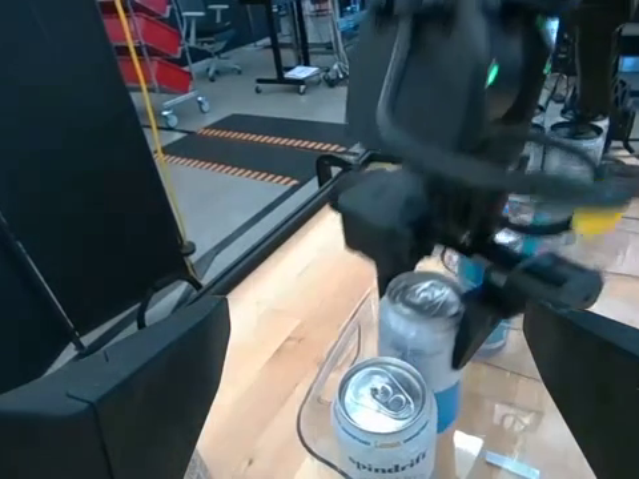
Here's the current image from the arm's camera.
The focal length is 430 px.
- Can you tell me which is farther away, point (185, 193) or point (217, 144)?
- Point (217, 144)
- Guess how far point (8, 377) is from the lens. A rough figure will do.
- ~149 centimetres
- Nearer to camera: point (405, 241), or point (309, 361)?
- Point (405, 241)
